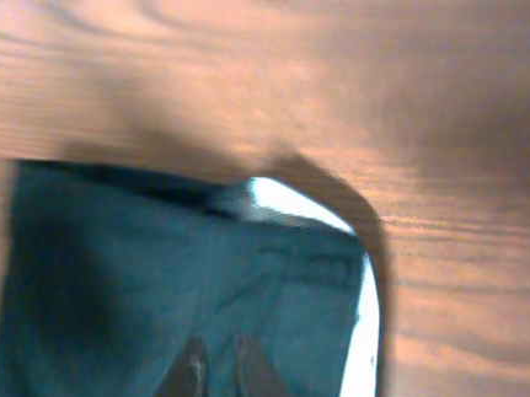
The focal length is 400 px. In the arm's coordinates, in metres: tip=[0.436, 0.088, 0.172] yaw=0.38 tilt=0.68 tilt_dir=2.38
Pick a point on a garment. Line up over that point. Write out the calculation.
Garment: pixel (137, 271)
Going straight down, the gripper lands at: (300, 322)
Gap right in the image: about -0.118 m
Gap up in the image: about 0.032 m
Image right, in the arm's axes = (cos(yaw), sin(yaw)) = (cos(0.38), sin(0.38)) = (0.929, 0.371)
Image up, in the arm's axes = (-sin(yaw), cos(yaw)) = (-0.371, 0.929)
Move = gap right * image right + gap up * image up = -0.118 * (0.929, 0.371) + 0.032 * (-0.371, 0.929) = (-0.121, -0.014) m
New position = tip + move = (0.436, 0.088) + (-0.121, -0.014) = (0.315, 0.074) m
Distance to move = sqrt((-0.121)^2 + (-0.014)^2) = 0.122 m
Lined up already (within 0.02 m)? 0.122 >= 0.02, so no
